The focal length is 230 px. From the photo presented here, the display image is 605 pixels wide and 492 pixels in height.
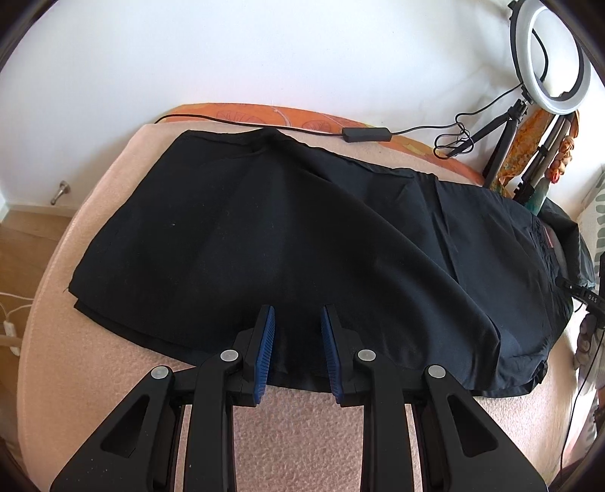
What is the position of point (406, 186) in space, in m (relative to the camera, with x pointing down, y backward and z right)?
(-0.063, -0.205, 0.106)

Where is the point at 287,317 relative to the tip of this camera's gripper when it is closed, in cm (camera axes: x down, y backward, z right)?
(0.1, 1.0, -0.6)

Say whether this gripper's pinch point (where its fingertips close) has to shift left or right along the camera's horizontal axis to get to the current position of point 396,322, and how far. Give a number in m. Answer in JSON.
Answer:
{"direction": "right", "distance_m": 0.058}

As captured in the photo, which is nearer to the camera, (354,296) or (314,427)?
(314,427)

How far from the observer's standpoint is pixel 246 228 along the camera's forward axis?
145 millimetres

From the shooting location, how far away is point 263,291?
12.5cm

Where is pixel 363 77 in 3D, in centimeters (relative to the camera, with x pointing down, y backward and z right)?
(-26.2, -27.1, 9.8)

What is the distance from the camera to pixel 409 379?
0.064 m

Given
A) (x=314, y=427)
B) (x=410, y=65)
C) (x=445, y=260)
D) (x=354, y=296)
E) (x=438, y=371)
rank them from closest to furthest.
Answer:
(x=438, y=371) < (x=314, y=427) < (x=354, y=296) < (x=445, y=260) < (x=410, y=65)

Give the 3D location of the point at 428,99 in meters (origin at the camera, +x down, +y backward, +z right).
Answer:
(-0.251, -0.280, 0.217)

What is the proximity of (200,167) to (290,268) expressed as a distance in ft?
0.397

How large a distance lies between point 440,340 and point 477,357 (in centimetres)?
4.0

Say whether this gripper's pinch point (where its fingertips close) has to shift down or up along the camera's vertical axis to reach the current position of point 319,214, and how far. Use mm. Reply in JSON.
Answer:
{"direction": "up", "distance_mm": 60}

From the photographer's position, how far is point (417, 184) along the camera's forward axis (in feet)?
0.706

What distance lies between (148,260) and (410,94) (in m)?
0.408

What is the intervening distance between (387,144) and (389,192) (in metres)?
0.154

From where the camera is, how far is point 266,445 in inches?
3.32

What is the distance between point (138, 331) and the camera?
10.0 cm

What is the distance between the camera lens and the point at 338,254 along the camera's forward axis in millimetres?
146

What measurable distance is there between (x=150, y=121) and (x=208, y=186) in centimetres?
31.7

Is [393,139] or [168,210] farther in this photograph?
[393,139]

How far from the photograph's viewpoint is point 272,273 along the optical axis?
0.132 metres

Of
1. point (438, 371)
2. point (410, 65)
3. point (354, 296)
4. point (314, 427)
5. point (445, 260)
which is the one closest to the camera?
point (438, 371)

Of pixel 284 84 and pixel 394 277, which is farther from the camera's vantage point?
pixel 284 84

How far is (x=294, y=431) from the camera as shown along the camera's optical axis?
0.091m

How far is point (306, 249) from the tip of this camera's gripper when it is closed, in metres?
0.039

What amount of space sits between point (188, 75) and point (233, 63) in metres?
0.078
